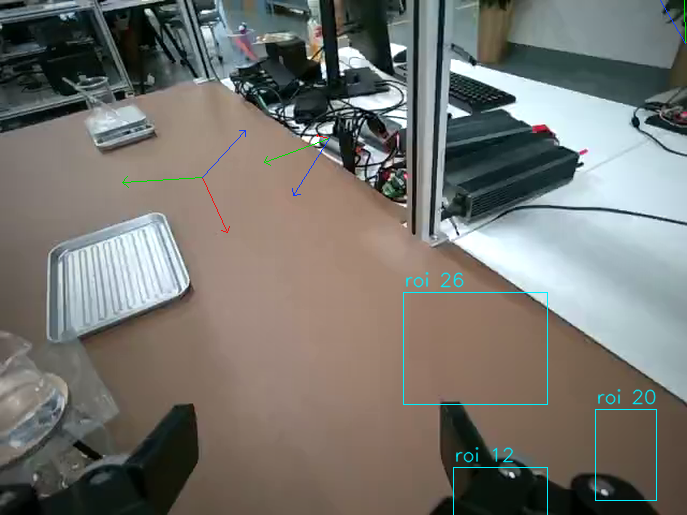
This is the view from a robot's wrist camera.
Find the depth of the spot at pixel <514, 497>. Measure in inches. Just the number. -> 3.4
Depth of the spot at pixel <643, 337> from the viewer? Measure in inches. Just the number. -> 19.3
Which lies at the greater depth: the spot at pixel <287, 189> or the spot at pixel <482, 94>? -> spot at pixel <482, 94>
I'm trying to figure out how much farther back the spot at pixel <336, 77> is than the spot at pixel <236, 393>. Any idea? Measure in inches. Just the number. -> 29.0
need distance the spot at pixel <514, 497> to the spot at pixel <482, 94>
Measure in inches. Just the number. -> 45.5
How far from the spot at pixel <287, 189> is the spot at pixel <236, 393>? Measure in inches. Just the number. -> 17.7
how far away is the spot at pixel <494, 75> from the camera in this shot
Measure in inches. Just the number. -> 48.4
